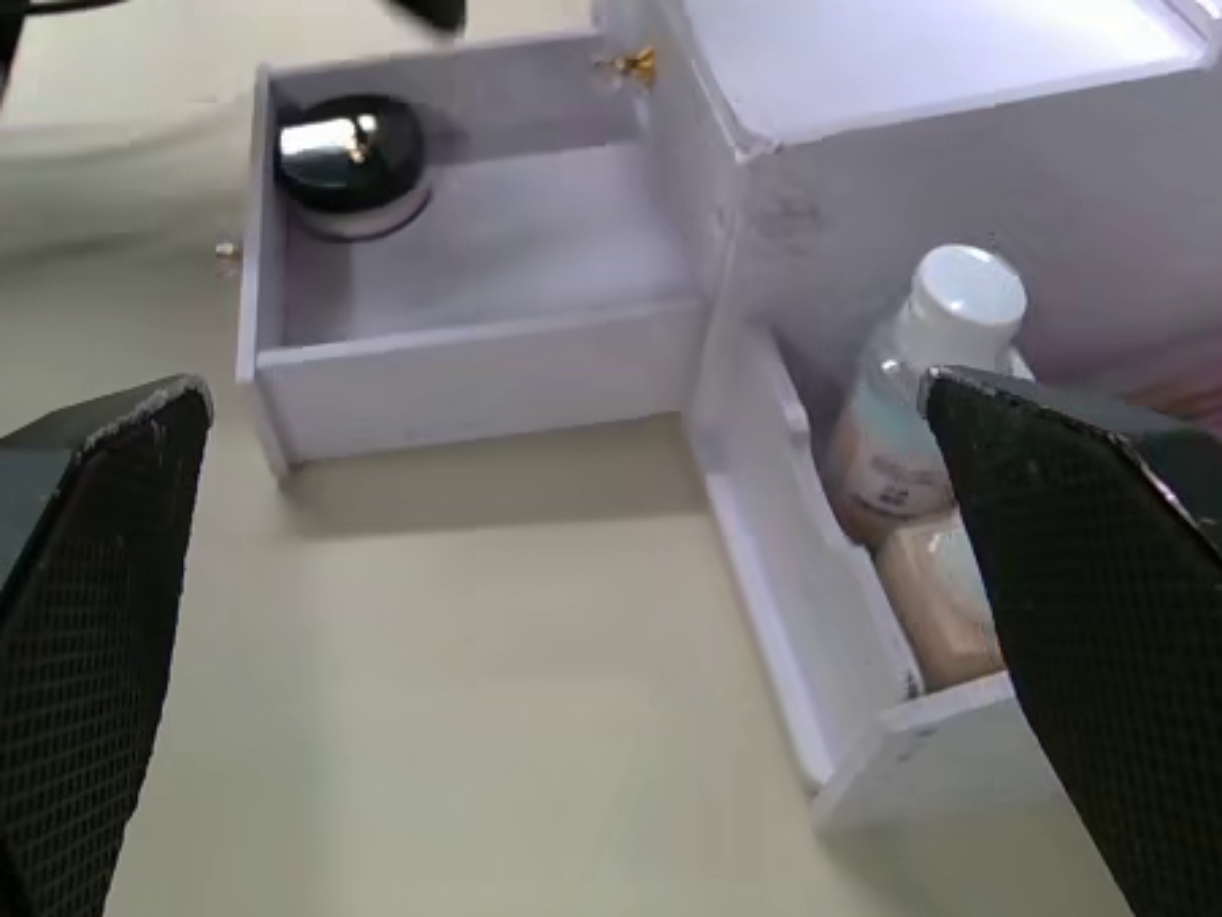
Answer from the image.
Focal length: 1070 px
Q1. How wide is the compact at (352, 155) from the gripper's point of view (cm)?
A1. 5.1 cm

